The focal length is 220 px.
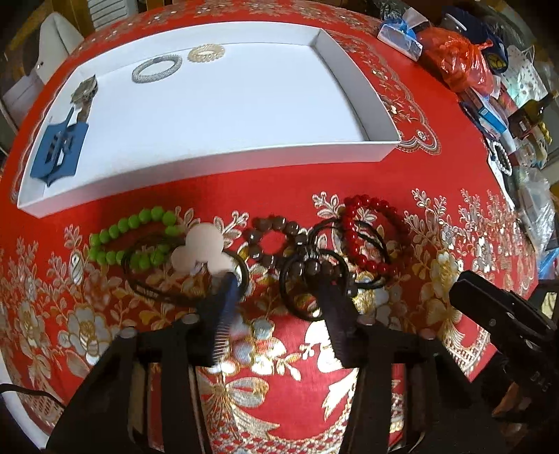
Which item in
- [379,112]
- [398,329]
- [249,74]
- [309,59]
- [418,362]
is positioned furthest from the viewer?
[309,59]

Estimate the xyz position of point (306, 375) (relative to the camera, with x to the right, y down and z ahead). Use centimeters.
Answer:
(2.0, 9.9, 11.9)

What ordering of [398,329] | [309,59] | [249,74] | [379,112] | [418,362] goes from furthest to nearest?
[309,59], [249,74], [379,112], [398,329], [418,362]

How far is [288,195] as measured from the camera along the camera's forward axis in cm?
15.0

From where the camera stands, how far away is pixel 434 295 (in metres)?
0.15

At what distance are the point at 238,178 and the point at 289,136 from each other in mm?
56

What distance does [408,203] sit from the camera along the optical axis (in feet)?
0.55

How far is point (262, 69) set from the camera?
0.18 meters

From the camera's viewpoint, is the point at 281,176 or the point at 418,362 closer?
the point at 418,362

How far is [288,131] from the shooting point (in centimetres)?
16.3

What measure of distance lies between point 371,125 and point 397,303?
157mm

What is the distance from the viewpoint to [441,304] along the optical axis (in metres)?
0.15

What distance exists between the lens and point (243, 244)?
0.14 metres

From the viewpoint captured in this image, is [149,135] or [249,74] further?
[249,74]

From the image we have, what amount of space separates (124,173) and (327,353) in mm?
177

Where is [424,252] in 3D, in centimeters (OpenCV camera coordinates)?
(13.1, 2.1, 15.8)

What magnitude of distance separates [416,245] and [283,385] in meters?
0.15

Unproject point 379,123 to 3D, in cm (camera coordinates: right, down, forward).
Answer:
(9.1, -9.4, 16.0)

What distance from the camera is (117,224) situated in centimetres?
11.8

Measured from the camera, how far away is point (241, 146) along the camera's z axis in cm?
15.3

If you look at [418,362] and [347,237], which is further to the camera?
[347,237]

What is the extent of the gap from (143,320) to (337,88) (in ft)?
0.90

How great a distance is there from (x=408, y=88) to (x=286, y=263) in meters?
0.33
